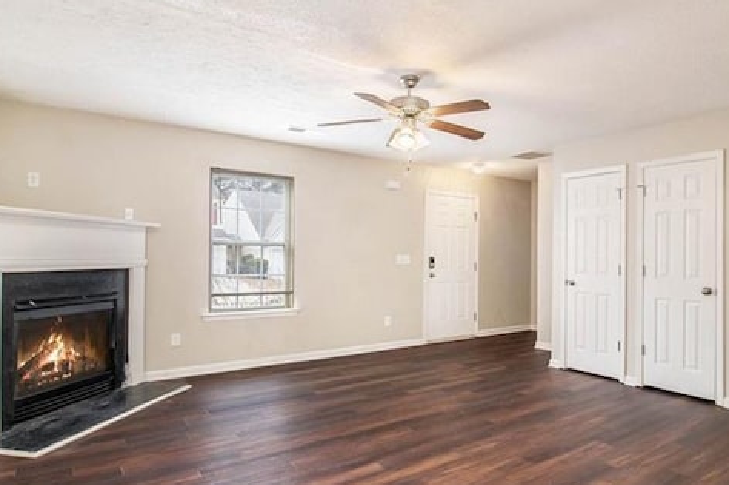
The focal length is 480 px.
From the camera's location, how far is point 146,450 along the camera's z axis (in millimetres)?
3251

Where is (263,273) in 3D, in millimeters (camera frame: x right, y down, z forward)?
(-1143, 354, 5723)

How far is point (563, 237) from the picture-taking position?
17.6ft

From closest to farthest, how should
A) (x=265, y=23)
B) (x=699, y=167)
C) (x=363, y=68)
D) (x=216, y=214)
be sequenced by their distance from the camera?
(x=265, y=23) → (x=363, y=68) → (x=699, y=167) → (x=216, y=214)

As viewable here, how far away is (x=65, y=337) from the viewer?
4172mm

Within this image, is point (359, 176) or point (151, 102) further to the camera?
point (359, 176)

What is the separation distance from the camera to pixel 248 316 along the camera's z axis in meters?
5.50

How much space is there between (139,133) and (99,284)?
5.04 feet

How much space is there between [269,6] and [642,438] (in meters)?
3.64

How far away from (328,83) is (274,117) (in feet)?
3.75

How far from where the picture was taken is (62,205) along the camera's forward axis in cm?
462

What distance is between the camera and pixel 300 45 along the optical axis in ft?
9.96

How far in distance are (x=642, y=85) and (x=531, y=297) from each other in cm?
505

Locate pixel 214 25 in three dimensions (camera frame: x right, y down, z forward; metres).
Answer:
(-0.84, -1.23, 2.83)

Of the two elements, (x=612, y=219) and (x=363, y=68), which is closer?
(x=363, y=68)

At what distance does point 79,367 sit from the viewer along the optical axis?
4.28 metres

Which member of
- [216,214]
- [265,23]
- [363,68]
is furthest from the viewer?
[216,214]

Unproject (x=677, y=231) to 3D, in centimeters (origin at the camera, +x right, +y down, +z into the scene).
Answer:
(293, -10, 428)

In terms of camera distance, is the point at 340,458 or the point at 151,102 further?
the point at 151,102

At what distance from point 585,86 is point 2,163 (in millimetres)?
4799

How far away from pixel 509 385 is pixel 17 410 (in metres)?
3.98

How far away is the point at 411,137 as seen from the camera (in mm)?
3433

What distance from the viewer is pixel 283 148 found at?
5.75 metres
